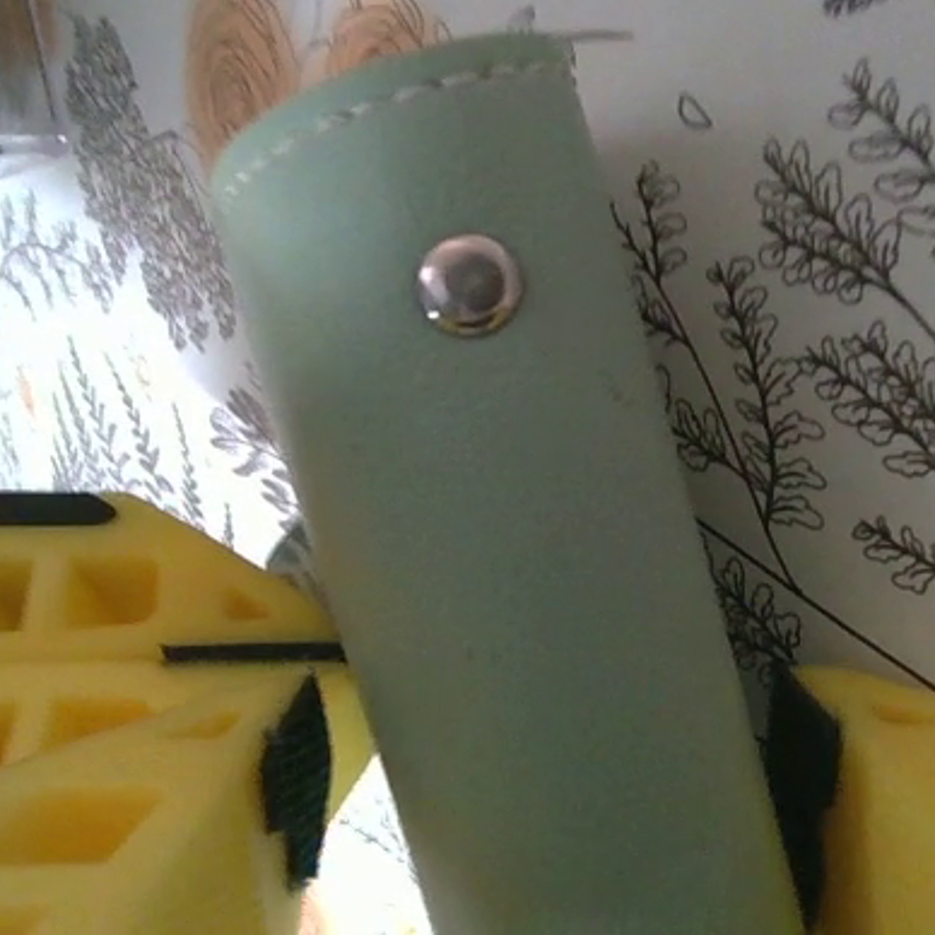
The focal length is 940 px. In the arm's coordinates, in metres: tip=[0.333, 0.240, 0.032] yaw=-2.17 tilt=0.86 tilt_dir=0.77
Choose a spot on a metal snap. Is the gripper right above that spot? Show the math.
Metal snap: pixel (468, 283)
Going straight down, the gripper lands at: (551, 714)
Offset right in the image ~ 0.007 m (measured in the arm's xy plane; from this camera angle, the point appears left of the landing spot)
Offset up in the image ~ 0.046 m
Image right, in the arm's axes = (cos(yaw), sin(yaw)) = (cos(-2.17), sin(-2.17)) = (-0.564, -0.826)
Image up, in the arm's axes = (-sin(yaw), cos(yaw)) = (0.826, -0.564)
Move = offset right * image right + offset up * image up = 0.007 * (-0.564, -0.826) + 0.046 * (0.826, -0.564) = (0.034, -0.032) m
New position = tip + move = (0.333, 0.240) + (0.034, -0.032) = (0.367, 0.208) m
Distance to move = sqrt(0.034**2 + (-0.032)**2) = 0.047 m
Lined up (within 0.02 m)? 0.047 >= 0.02, so no
